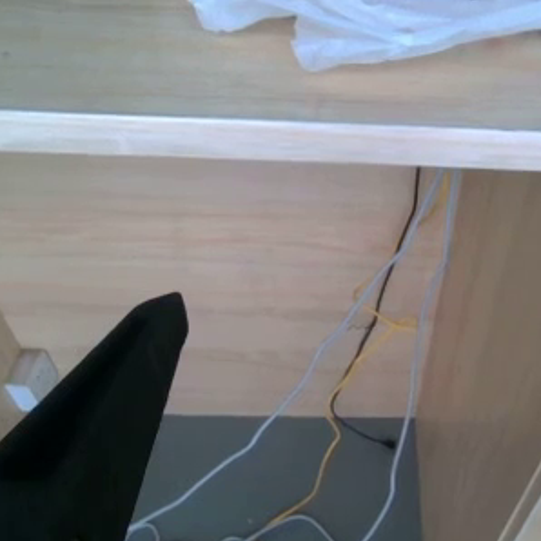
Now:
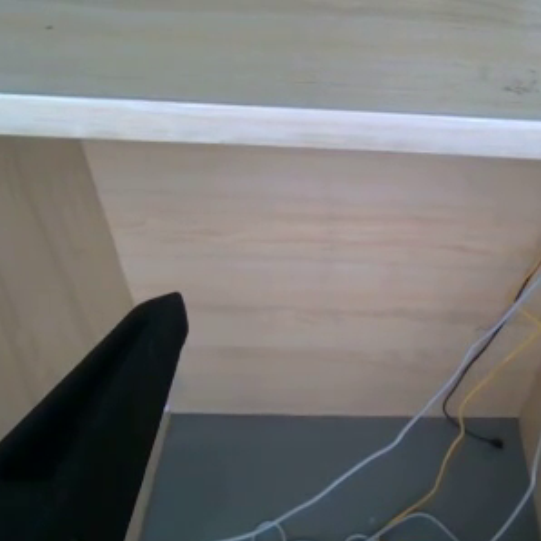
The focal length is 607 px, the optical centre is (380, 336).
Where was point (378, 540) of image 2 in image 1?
out of view
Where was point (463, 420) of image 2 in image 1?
[357, 420]
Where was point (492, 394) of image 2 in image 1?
[381, 395]
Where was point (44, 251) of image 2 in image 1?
out of view
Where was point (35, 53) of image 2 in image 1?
out of view
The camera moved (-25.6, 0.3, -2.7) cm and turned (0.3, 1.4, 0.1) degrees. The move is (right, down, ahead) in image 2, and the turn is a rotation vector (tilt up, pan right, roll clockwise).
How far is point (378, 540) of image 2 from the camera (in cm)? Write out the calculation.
Same point in image 1: out of view, so can't triangulate
Depth ≈ 112.7 cm
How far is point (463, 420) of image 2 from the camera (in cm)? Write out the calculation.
Same point in image 1: (357, 420)
Lens distortion: small
Without the rotation = (357, 420) rotated by (-0.3, -1.4, -0.1) degrees = (342, 423)
Parallax in x = 342 - 463 = -121 px
Pixels from centre = 342 - 380 = -38 px
Depth = (focal length · move right - pixels from centre · move ahead) / parallax = (607 · (-25.6) - (-38) · (-2.7)) / (-121) = (-15539.2 - 102.6) / (-121) = -15641.8 / (-121) = 129.3 cm
